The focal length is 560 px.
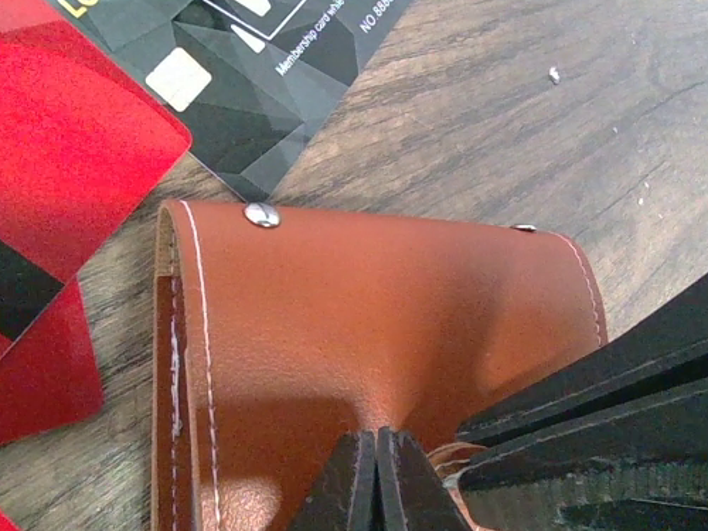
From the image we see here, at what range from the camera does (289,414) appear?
0.091 metres

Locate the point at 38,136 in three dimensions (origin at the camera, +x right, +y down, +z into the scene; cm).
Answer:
(-5.1, -2.1, 9.1)

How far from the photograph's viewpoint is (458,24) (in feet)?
0.508

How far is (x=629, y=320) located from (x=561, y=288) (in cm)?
6.7

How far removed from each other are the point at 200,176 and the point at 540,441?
0.077 m

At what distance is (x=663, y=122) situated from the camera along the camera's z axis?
21.6cm

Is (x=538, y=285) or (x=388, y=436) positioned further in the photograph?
(x=538, y=285)

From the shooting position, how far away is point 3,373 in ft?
0.275

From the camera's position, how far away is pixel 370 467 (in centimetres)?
7.8

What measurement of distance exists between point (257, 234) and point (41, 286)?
0.034 metres

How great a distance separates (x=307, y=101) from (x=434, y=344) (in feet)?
0.194

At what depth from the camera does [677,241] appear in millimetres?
208

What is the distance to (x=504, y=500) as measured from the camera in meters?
0.090

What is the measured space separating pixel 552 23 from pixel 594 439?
15.0cm

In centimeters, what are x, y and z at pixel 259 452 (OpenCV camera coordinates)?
(-1.5, 3.0, 8.8)

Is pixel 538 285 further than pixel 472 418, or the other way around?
pixel 538 285

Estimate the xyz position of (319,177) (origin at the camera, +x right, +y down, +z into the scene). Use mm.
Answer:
(-7, -19, 121)

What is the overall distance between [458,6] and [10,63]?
0.377 feet

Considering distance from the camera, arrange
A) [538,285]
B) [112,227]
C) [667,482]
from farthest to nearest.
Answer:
[538,285], [112,227], [667,482]

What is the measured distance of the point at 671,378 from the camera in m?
0.082

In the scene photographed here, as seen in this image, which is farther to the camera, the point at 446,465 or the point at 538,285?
the point at 538,285

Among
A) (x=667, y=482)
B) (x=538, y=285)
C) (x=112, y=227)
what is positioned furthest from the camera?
(x=538, y=285)

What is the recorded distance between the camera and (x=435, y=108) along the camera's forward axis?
144mm
